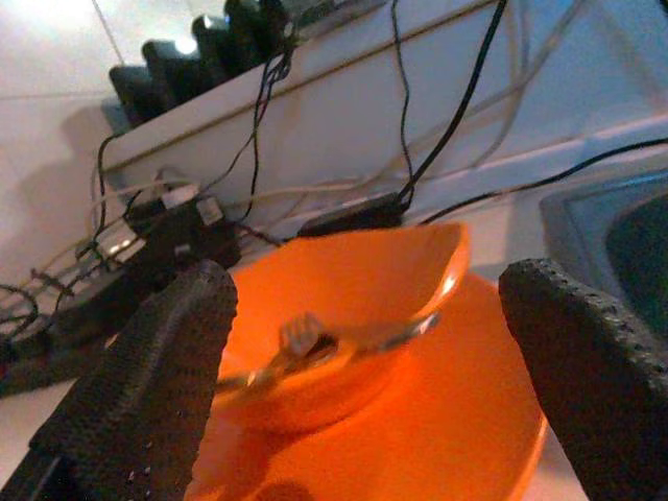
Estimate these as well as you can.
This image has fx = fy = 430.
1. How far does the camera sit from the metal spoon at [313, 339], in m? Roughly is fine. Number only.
0.26
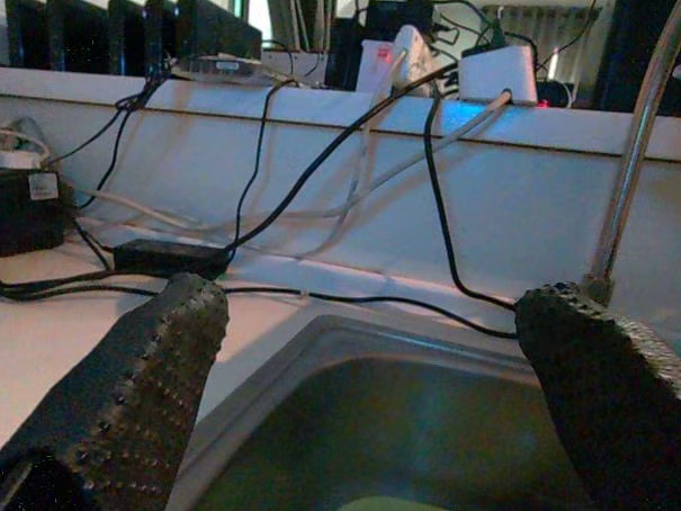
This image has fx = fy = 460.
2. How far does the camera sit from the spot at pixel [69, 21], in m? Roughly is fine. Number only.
0.65
